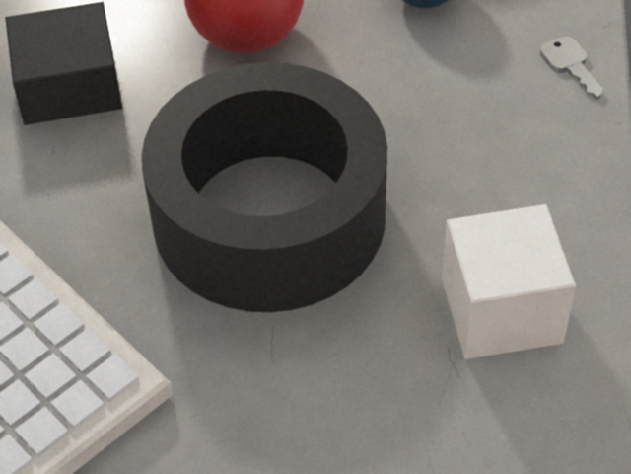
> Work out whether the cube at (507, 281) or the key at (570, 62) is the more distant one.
key
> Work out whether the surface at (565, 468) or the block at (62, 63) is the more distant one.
block at (62, 63)
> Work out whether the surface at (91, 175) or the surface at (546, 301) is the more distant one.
surface at (91, 175)
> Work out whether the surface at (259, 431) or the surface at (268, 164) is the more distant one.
surface at (268, 164)
